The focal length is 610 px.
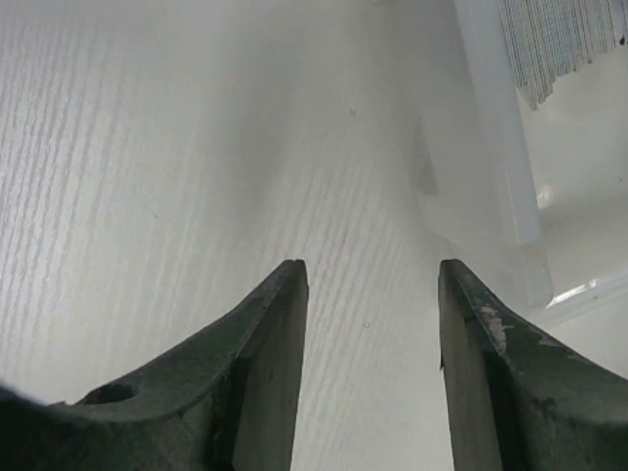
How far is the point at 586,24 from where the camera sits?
0.527ft

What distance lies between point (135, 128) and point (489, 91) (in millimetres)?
123

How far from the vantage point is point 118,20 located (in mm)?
208

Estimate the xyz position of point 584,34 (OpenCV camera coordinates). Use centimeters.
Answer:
(7.6, -5.6, 16.1)

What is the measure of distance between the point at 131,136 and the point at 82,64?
0.092ft

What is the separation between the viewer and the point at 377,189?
24.1 cm

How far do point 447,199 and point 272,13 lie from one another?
9.7 cm

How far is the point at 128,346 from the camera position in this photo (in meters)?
0.235

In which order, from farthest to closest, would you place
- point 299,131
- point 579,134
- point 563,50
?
point 579,134
point 299,131
point 563,50

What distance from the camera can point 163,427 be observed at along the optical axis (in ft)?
0.180

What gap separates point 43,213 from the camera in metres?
0.218

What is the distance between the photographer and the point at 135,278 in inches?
9.06

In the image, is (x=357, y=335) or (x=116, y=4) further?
(x=357, y=335)

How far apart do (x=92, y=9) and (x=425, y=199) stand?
13.9 cm

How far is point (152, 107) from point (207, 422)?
0.169 metres

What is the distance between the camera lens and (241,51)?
0.717 ft

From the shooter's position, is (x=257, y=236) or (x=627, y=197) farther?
(x=627, y=197)

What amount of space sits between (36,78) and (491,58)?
0.482 feet

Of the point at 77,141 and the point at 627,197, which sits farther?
the point at 627,197

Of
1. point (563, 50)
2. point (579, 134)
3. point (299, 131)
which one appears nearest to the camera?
point (563, 50)

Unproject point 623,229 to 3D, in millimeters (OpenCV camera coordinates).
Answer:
(133, -2, 252)

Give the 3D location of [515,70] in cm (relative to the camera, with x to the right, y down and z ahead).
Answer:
(5.6, -4.6, 16.2)

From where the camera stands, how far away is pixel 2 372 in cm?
22.8
